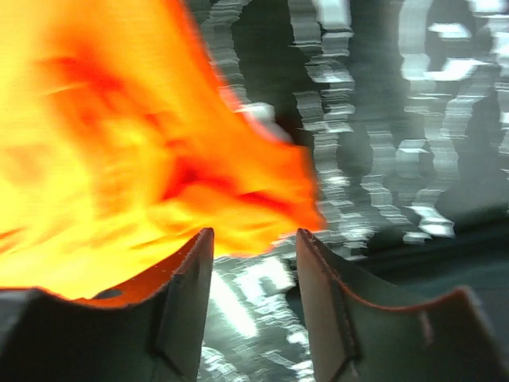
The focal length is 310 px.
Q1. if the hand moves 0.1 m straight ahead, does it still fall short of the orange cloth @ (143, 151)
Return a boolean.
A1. False

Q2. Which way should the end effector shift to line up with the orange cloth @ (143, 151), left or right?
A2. left

